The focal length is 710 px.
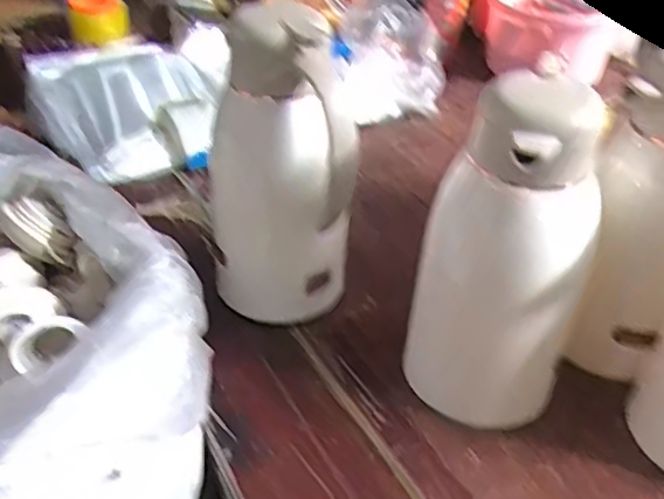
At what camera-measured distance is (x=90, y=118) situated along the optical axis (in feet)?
3.399

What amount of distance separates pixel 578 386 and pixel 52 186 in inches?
21.09

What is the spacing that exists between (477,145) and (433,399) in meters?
0.230

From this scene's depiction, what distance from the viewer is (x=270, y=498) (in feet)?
1.777

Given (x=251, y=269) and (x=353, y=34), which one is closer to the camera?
(x=251, y=269)

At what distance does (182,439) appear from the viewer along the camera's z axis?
0.537 m

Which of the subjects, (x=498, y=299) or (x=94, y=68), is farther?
(x=94, y=68)

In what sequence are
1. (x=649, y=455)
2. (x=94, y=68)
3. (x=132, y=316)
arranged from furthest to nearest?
(x=94, y=68) > (x=649, y=455) > (x=132, y=316)

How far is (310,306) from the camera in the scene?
27.42 inches

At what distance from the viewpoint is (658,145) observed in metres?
0.585

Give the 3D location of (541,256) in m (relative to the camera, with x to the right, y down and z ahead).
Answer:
(0.157, 0.005, 0.532)

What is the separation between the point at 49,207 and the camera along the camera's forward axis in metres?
0.672

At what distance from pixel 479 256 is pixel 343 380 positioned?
18.0 centimetres

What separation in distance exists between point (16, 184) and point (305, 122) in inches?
11.50

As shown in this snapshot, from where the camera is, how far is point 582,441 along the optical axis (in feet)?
2.018

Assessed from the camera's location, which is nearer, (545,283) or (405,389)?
(545,283)

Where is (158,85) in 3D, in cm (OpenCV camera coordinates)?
(-25.4, -23.9, 103.2)

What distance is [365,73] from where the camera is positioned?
1.103m

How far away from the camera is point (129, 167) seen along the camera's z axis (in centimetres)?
88.6

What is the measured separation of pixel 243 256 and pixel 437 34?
633 mm

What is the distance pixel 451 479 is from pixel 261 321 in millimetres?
229

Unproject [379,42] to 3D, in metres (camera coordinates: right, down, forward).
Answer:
(0.075, -0.330, 1.136)

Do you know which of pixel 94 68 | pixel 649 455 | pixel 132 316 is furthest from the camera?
pixel 94 68
